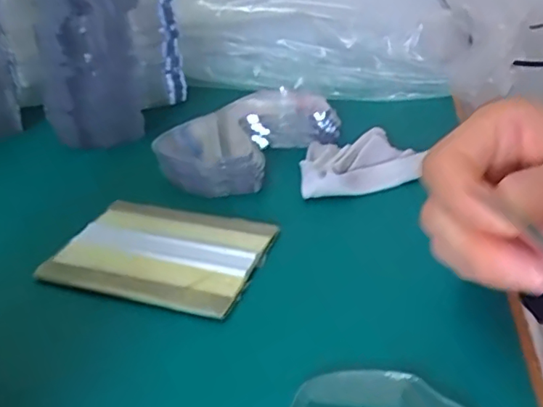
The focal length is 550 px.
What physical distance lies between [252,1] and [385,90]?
0.499 ft

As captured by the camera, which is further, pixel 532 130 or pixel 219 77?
pixel 219 77

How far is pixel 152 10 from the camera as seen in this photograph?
44.0 centimetres

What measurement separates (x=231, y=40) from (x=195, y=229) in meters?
0.274

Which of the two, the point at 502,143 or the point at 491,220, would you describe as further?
the point at 502,143

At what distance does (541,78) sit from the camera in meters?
0.999

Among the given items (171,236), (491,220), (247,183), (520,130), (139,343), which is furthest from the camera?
(247,183)

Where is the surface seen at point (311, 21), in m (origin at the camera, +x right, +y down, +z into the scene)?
(0.038, -0.170, 0.516)

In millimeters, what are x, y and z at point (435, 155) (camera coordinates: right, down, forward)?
(62, -18, 209)

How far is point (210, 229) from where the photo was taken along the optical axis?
301 mm

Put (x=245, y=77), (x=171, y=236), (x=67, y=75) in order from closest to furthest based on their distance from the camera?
(x=171, y=236) < (x=67, y=75) < (x=245, y=77)

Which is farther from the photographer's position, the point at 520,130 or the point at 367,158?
the point at 367,158

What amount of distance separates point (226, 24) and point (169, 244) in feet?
0.968

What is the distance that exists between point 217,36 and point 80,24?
163 mm

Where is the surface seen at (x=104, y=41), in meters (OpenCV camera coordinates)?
(-0.111, -0.107, 0.368)

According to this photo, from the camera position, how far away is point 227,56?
1.682 ft

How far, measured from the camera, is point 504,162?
21.6cm

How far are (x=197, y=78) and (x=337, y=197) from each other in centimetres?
23.3

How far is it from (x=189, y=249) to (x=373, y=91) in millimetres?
253

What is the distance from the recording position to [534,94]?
3.280ft

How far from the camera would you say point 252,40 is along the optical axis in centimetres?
52.4

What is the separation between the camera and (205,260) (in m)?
0.275

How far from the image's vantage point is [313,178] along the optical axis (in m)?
0.327
